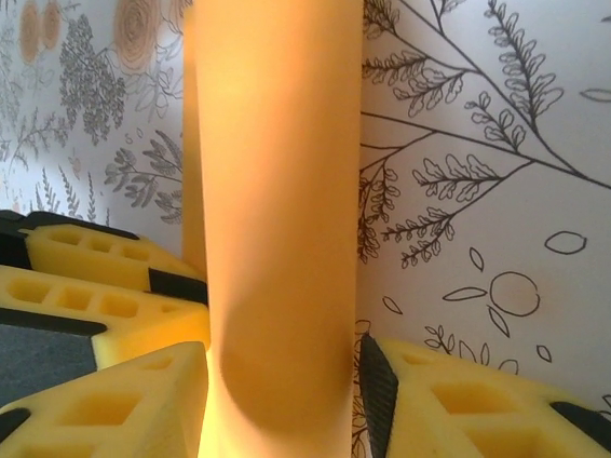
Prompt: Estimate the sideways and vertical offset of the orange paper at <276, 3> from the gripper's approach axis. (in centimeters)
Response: 0.2 cm left, 7.1 cm up

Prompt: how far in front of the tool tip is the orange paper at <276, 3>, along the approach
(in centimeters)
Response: Around 1.9 cm

